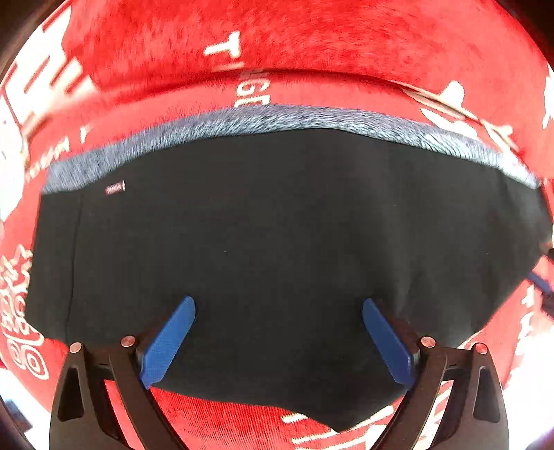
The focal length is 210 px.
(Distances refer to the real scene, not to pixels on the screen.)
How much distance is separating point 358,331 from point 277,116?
0.142 m

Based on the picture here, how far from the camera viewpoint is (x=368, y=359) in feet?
0.320

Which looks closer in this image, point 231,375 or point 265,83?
point 231,375

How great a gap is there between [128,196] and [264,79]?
13.8 centimetres

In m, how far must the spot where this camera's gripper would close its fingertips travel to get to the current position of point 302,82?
0.157

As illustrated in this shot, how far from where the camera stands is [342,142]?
0.124 meters

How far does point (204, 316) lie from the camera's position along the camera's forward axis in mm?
107

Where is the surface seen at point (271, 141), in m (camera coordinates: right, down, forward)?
(-0.004, -0.060, 0.127)

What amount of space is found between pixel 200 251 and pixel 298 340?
0.073 metres

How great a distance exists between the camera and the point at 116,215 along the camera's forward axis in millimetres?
124

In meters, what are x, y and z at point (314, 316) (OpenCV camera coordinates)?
(0.019, 0.043, 0.105)

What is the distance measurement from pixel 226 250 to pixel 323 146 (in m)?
0.086

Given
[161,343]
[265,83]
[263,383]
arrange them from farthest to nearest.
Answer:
[265,83] → [263,383] → [161,343]

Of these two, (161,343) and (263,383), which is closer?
(161,343)

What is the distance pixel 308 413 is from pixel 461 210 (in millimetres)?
171

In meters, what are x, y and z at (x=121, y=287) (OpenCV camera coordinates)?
(-0.105, 0.035, 0.113)

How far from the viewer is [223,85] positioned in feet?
0.455

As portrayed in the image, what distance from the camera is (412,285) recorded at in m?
0.105

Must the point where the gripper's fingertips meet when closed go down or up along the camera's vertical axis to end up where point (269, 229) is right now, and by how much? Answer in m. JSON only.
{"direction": "up", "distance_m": 0.038}

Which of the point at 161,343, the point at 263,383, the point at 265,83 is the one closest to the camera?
the point at 161,343

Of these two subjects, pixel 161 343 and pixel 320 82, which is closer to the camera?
pixel 161 343

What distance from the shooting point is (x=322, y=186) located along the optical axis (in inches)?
4.67

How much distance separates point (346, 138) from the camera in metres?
0.124

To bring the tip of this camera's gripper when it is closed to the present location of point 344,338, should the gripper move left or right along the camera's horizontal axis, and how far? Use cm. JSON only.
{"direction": "right", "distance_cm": 3.6}

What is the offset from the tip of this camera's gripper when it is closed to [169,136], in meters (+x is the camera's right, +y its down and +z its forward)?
(-0.079, -0.108, 0.001)

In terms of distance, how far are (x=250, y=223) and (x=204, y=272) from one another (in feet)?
0.123

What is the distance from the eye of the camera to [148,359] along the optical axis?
0.191 feet
